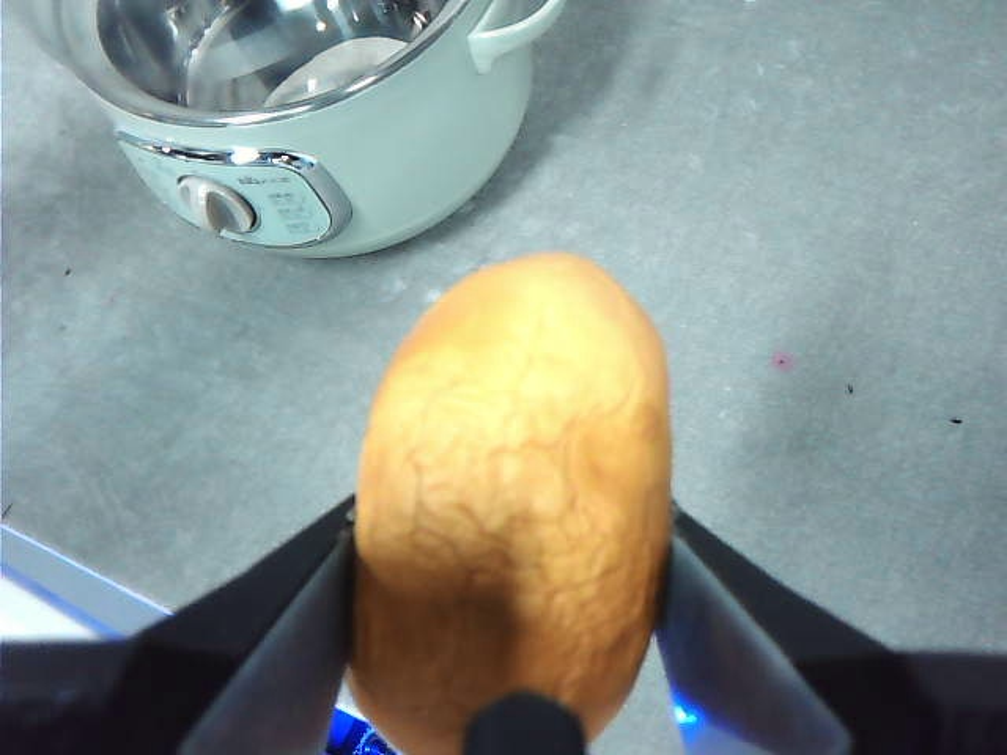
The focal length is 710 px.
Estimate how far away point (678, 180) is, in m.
0.438
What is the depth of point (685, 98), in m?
0.460
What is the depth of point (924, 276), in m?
0.396
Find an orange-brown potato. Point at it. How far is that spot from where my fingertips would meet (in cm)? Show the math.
Where the fingertips would meet: at (515, 512), depth ~ 13.4 cm
Orange-brown potato: at (515, 486), depth ~ 9.2 cm
Ahead = object depth - fingertip depth = 9.2 - 13.4 = -4.2 cm
Right of the fingertips ~ 0.0 cm
Down from the fingertips ~ -1.1 cm
Total distance = sqrt(ahead**2 + right**2 + down**2) = sqrt((-4.2)**2 + 0.0**2 + (-1.1)**2) = 4.3 cm
